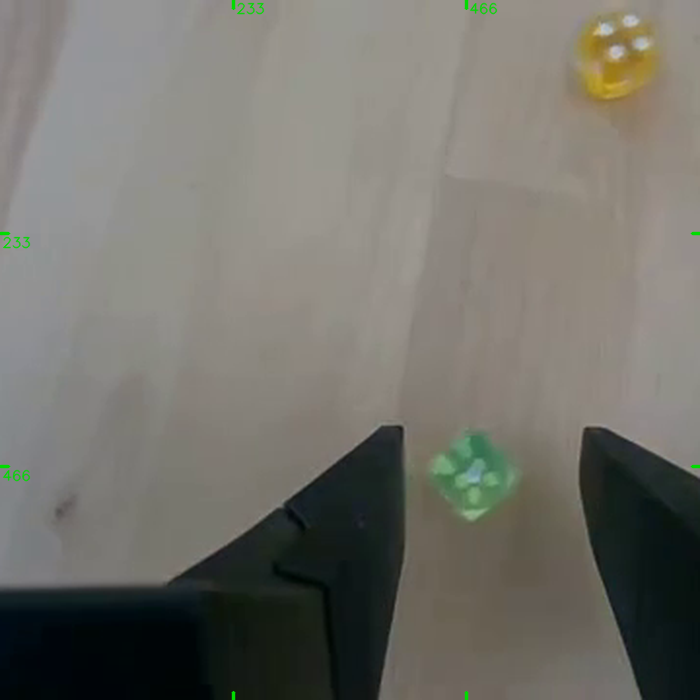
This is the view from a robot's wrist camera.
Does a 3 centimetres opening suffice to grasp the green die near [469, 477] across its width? Yes.
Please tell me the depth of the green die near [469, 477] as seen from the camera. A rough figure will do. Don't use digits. Twelve centimetres.
